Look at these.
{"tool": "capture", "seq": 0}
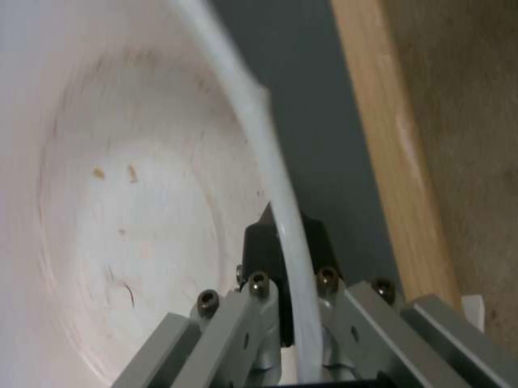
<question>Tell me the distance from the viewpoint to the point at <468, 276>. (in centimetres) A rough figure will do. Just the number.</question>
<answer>77</answer>
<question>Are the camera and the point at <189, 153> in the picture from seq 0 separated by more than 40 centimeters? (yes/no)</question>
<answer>no</answer>
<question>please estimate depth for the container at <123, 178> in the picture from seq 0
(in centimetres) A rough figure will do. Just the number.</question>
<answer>18</answer>
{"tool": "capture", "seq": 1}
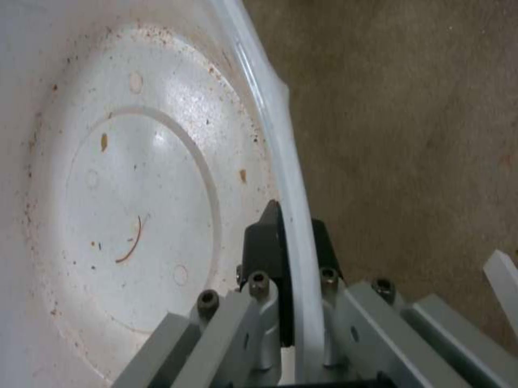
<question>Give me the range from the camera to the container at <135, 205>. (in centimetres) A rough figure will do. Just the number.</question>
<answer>18</answer>
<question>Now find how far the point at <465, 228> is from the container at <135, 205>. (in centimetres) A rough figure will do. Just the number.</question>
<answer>70</answer>
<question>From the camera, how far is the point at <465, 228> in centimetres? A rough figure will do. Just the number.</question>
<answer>60</answer>
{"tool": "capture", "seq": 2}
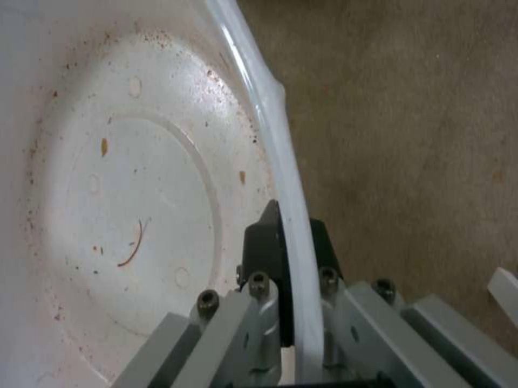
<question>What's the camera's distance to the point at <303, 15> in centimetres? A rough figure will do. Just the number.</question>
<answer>67</answer>
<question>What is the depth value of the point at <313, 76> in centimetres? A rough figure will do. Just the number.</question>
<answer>68</answer>
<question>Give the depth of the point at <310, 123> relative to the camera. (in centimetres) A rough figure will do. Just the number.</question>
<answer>70</answer>
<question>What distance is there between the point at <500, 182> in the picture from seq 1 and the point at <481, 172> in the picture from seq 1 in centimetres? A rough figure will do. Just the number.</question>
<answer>4</answer>
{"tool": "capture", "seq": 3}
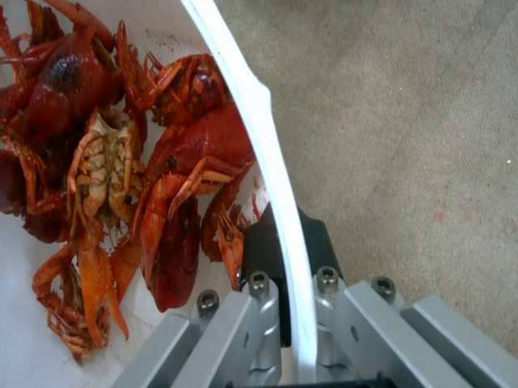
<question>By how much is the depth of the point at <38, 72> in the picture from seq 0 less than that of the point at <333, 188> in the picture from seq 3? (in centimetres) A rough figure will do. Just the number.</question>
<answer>53</answer>
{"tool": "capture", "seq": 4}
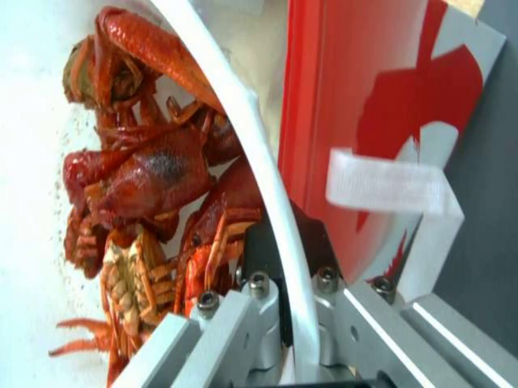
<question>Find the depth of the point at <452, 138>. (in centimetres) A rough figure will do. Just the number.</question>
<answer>29</answer>
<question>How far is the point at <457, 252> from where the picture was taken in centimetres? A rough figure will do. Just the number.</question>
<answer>33</answer>
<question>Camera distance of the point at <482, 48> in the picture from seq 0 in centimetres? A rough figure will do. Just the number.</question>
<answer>69</answer>
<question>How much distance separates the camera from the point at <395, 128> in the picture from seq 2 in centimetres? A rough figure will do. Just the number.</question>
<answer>65</answer>
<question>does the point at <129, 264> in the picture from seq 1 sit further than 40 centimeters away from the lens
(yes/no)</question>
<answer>no</answer>
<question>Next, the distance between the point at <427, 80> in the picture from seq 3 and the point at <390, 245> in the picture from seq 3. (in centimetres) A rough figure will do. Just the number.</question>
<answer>30</answer>
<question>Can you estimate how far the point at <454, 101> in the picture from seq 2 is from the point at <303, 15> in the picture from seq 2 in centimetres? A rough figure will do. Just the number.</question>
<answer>38</answer>
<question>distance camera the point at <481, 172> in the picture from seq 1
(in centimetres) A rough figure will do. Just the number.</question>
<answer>58</answer>
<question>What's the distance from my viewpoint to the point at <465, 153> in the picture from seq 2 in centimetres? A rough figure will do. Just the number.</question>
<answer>60</answer>
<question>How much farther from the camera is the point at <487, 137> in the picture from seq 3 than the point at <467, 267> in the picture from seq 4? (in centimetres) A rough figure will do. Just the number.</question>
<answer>25</answer>
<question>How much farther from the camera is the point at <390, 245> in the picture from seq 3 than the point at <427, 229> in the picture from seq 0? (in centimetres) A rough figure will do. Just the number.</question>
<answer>49</answer>
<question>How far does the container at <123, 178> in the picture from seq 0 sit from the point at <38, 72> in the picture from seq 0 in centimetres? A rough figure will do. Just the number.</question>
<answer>7</answer>
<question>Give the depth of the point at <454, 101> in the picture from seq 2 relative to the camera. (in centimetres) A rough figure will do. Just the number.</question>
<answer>60</answer>
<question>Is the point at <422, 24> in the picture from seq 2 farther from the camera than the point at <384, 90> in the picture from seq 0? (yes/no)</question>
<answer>yes</answer>
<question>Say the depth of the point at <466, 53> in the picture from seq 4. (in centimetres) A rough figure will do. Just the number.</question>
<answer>25</answer>
